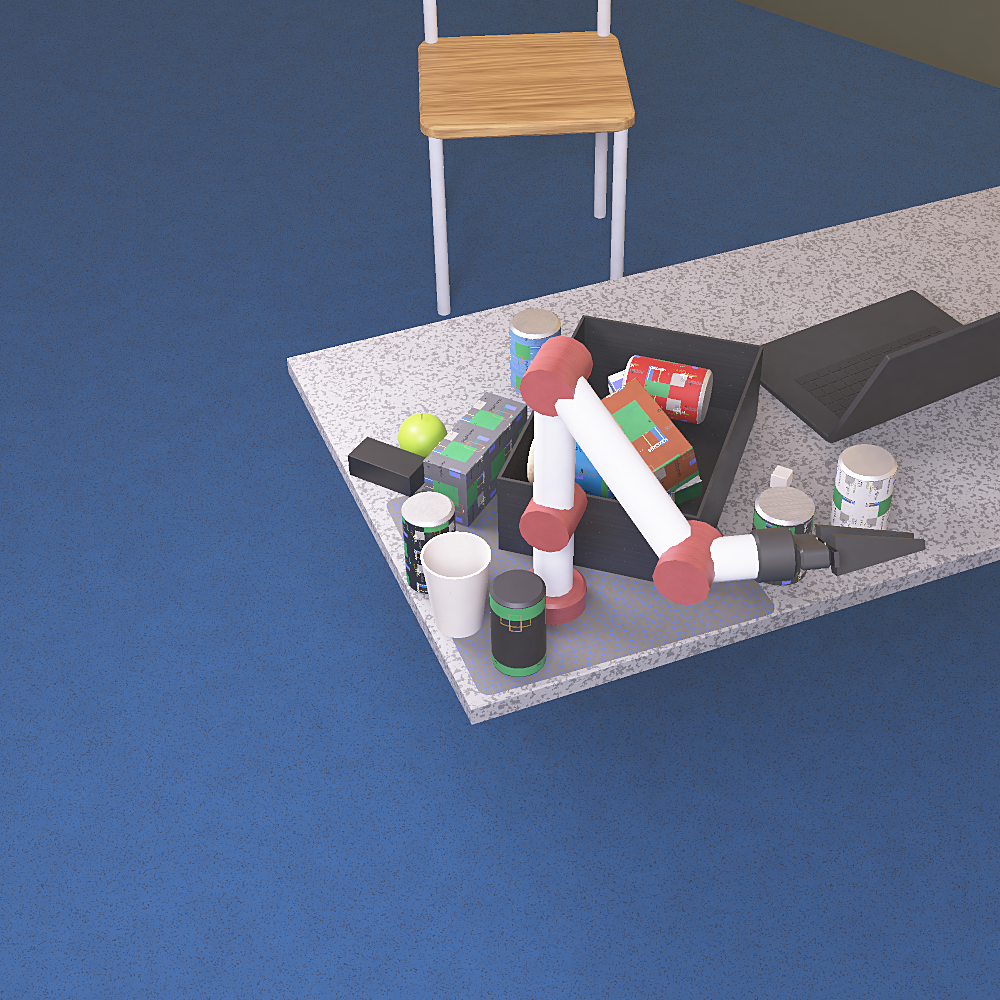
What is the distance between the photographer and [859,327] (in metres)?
2.54

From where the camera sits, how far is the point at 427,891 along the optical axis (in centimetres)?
253.6

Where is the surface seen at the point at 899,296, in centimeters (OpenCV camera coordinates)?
(61.7, -31.4, 260.1)

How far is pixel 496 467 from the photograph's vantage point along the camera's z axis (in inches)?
88.60

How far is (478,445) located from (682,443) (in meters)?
0.28

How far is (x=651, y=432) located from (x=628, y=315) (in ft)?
1.68

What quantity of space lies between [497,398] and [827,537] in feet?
1.96

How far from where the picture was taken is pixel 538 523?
1988 millimetres

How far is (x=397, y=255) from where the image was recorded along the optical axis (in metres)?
3.90

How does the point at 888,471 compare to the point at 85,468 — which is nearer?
the point at 888,471

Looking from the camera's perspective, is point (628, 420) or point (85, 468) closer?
point (628, 420)

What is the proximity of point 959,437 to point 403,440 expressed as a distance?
775 mm

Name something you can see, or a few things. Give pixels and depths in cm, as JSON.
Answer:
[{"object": "block", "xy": [781, 477], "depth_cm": 225.9}]

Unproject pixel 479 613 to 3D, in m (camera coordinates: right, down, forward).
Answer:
(-0.025, 0.139, 2.057)

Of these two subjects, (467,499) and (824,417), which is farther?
(824,417)

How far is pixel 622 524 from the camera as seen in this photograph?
209.6cm

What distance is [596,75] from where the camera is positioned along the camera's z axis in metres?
3.56

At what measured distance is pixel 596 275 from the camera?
381.6 centimetres
